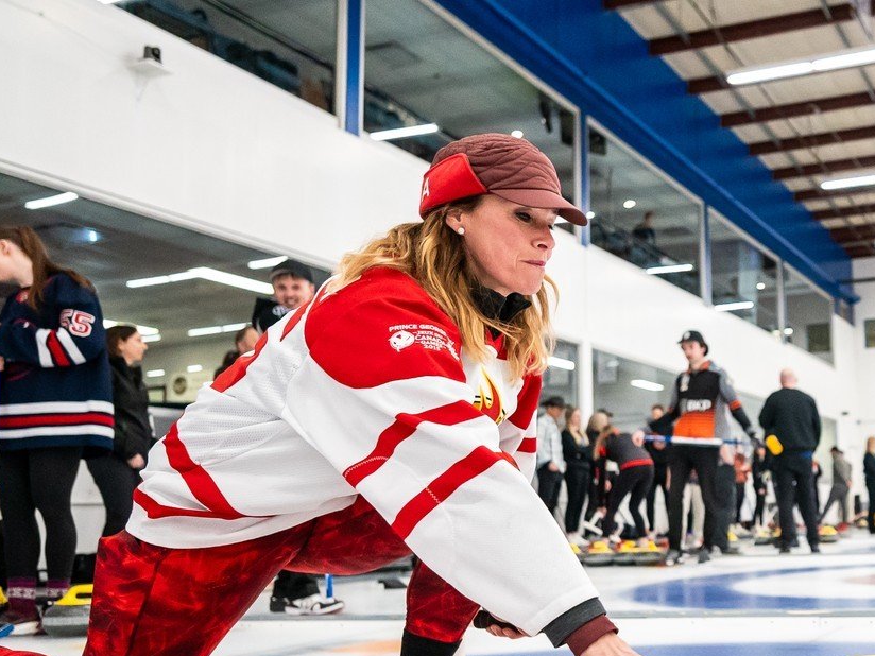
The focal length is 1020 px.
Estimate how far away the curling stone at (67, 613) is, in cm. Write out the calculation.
Edge pixels: (72, 585), (72, 636)
Real size ≈ 18.7 cm
Size in pixels = 636 − 585 = 51 px
Depth = focal length × real size / size in pixels = 1020 × 18.7 / 51 = 374.0 cm
